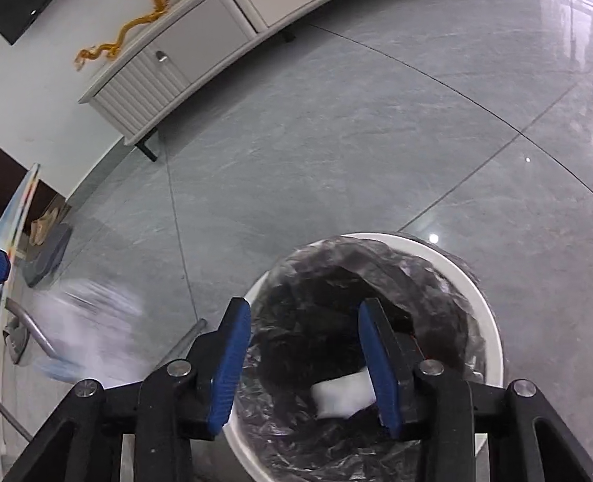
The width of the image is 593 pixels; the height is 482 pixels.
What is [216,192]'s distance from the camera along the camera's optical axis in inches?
33.89

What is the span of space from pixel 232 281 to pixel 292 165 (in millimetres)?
310

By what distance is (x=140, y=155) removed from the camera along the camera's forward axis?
1.266 metres

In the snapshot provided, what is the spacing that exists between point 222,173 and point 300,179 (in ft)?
0.904

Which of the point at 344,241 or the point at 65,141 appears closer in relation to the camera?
the point at 344,241

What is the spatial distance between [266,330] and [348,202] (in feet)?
1.293

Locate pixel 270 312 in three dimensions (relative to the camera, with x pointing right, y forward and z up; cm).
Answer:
(-2.5, 30.7, -6.9)

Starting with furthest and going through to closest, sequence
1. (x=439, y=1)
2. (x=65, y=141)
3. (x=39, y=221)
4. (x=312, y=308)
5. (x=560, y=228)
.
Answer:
(x=39, y=221)
(x=65, y=141)
(x=439, y=1)
(x=560, y=228)
(x=312, y=308)

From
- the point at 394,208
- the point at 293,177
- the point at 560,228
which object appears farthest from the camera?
the point at 293,177

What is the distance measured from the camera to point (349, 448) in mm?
226

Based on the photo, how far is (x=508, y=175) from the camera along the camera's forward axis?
49.5 centimetres

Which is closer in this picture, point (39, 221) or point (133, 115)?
point (133, 115)

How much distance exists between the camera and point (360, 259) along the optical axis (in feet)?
0.854

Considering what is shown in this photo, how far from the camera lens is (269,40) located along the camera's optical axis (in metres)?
1.216

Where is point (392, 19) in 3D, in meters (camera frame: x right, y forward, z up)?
(0.337, 0.904, 0.777)

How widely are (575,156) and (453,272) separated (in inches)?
19.88

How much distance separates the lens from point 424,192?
0.568 metres

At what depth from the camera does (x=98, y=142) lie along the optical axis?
127.8 cm

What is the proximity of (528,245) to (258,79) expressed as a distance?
3.348ft

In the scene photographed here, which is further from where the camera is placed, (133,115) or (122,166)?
(122,166)

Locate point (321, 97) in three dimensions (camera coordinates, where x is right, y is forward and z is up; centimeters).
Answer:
(7.0, 84.8, 40.3)

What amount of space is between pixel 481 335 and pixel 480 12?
1.087 m

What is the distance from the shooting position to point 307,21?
1157 millimetres
